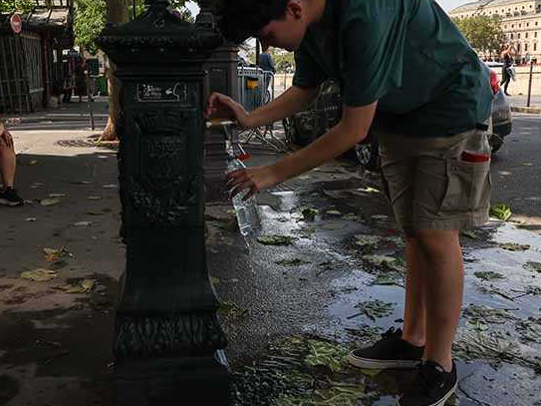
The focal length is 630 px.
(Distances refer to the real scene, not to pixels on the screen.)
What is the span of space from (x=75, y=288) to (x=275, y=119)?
1.71 meters

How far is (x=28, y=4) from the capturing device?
2430 cm

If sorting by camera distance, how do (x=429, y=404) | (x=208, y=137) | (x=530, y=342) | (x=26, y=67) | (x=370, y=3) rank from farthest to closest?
(x=26, y=67) > (x=208, y=137) > (x=530, y=342) > (x=429, y=404) > (x=370, y=3)

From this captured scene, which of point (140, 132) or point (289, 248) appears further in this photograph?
point (289, 248)

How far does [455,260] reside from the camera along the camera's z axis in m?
2.39

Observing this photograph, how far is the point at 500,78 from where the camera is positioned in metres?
26.7

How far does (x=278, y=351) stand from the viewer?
287 centimetres

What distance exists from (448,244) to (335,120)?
5811 millimetres

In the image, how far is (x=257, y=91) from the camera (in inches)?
434

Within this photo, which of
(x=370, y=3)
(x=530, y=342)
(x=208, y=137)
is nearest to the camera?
(x=370, y=3)

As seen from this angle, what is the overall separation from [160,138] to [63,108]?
20.8 m

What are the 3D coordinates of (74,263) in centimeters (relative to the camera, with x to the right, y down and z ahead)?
(-127, 39, 404)

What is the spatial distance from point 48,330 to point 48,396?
641mm

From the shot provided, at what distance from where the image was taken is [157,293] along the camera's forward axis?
234 cm

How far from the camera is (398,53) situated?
6.67 ft

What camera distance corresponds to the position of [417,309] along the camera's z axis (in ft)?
9.02

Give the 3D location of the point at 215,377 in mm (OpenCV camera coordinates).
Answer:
(-201, 633, 2315)

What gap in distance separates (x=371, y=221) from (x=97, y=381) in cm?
313

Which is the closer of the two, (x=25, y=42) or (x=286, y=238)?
(x=286, y=238)

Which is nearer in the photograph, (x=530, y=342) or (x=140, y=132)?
(x=140, y=132)

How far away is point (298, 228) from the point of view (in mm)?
5036

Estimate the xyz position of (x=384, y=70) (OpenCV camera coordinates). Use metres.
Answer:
(0.36, -0.42, 1.98)

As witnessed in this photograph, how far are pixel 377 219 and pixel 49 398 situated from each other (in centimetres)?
341
